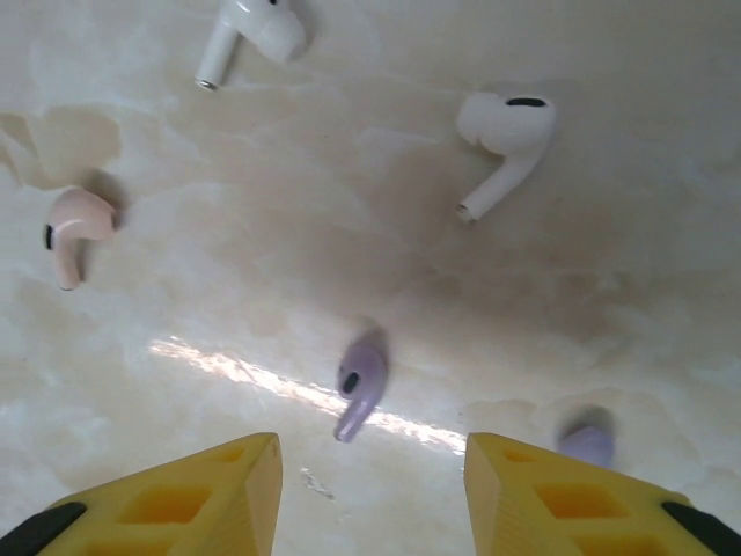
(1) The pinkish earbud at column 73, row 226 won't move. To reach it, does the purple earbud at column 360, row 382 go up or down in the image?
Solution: up
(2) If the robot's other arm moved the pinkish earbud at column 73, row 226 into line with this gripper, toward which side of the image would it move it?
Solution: right
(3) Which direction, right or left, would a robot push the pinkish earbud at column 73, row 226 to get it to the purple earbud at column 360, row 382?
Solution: right
